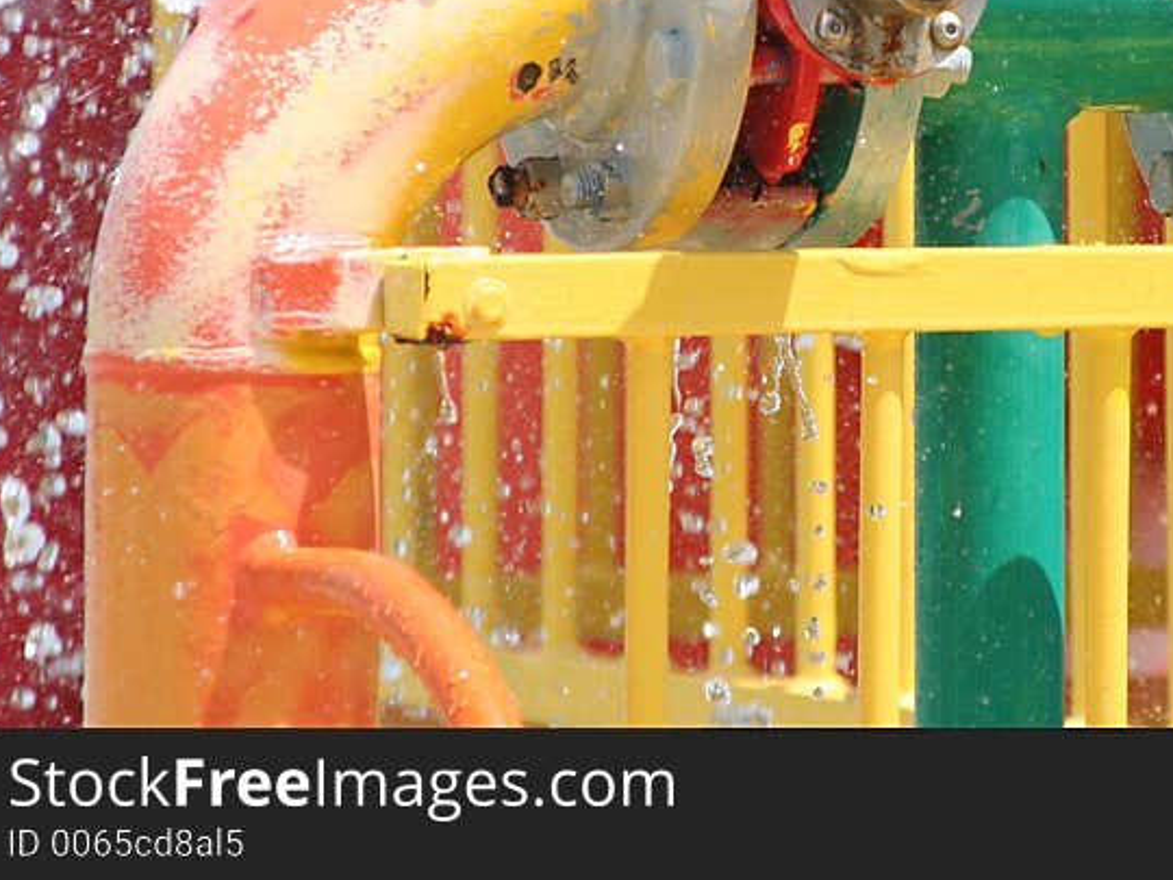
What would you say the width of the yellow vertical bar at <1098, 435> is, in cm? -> 2.5 cm
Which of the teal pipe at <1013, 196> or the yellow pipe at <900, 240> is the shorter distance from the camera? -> The teal pipe is the nearer one.
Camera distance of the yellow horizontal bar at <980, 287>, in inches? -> It's 70.9 in away.
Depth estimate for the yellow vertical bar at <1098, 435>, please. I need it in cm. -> 203.9 cm or so.
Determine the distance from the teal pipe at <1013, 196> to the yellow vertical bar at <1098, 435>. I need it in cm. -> They're about 11.4 cm apart.
